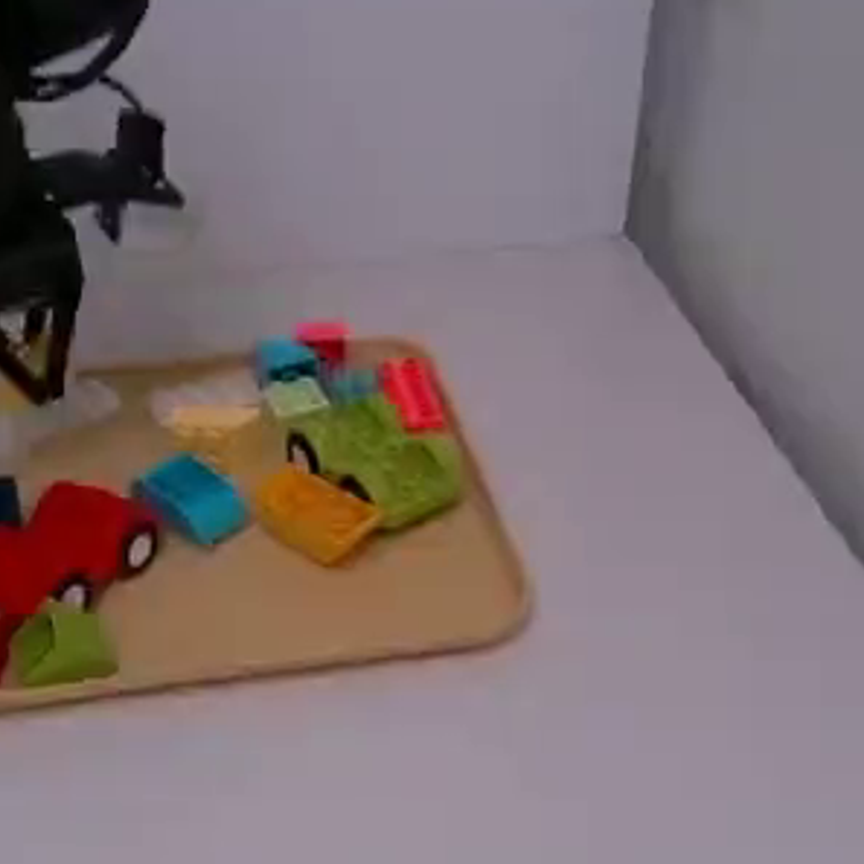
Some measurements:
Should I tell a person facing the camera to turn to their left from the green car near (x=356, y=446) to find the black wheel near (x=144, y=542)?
No.
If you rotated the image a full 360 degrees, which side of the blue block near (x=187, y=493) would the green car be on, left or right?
Right.
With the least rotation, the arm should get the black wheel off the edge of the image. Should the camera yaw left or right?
Right.
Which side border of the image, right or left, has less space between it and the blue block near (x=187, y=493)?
Left.
